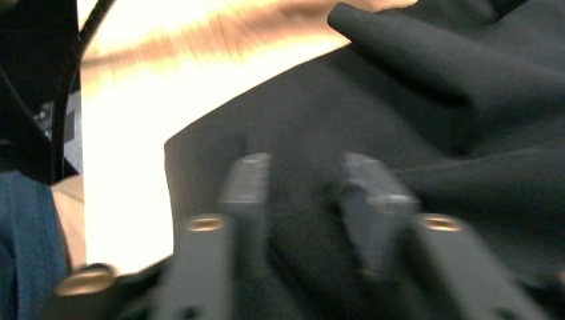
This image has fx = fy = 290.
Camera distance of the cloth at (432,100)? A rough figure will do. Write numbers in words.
fourteen centimetres

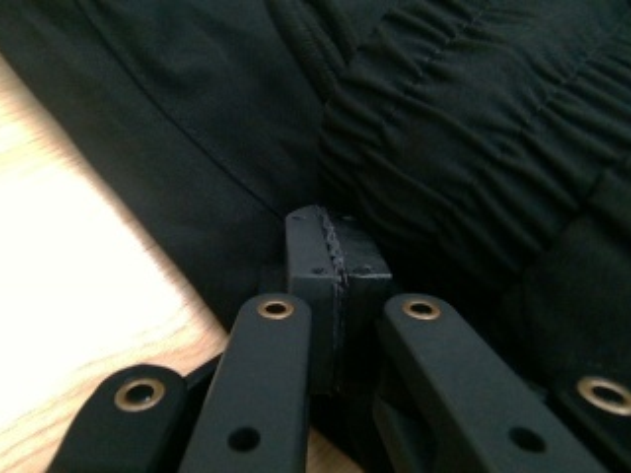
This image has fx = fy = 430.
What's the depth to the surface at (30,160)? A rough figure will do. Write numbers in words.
ten centimetres

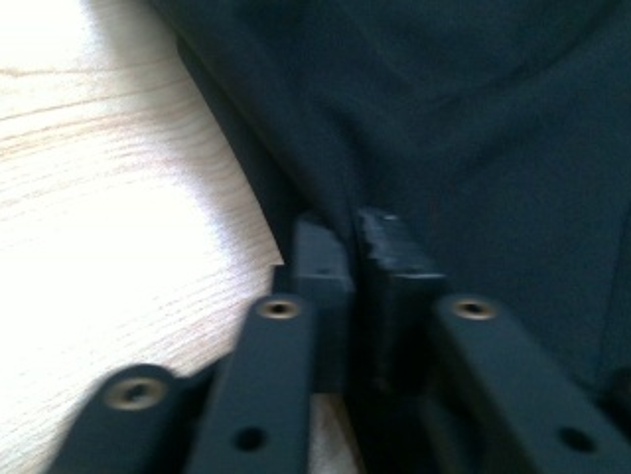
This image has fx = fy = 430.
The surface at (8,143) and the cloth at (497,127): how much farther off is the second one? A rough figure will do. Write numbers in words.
four centimetres

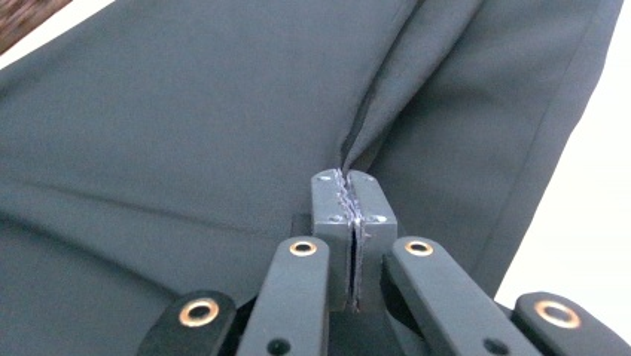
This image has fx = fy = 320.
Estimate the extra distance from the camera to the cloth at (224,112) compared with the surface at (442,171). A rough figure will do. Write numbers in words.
four centimetres

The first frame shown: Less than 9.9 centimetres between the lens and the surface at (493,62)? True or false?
false

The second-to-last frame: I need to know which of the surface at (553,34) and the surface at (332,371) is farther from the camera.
the surface at (553,34)

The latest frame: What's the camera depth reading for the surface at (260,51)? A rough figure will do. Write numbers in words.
nineteen centimetres

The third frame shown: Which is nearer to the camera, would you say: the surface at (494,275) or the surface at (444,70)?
the surface at (494,275)

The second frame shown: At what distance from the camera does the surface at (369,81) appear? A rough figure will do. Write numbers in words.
nine centimetres

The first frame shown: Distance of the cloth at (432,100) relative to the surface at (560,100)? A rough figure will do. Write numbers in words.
five centimetres

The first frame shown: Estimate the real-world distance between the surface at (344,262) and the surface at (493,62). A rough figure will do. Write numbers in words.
twelve centimetres

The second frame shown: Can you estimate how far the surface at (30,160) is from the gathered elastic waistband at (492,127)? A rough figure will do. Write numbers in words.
ten centimetres

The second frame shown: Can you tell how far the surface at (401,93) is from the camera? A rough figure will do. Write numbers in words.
nine centimetres

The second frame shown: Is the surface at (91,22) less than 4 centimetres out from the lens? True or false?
false

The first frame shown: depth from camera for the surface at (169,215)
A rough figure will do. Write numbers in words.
fourteen centimetres

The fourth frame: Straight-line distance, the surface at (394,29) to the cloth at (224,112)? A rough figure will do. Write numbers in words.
ten centimetres

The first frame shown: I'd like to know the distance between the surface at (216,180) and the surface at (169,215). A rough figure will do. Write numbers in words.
three centimetres

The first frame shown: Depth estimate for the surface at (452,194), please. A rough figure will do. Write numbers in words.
ten centimetres

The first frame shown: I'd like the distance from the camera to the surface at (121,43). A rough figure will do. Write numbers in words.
twenty-six centimetres

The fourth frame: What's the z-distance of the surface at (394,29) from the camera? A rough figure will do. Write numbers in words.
eighteen centimetres

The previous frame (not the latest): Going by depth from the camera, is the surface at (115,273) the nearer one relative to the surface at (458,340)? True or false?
false

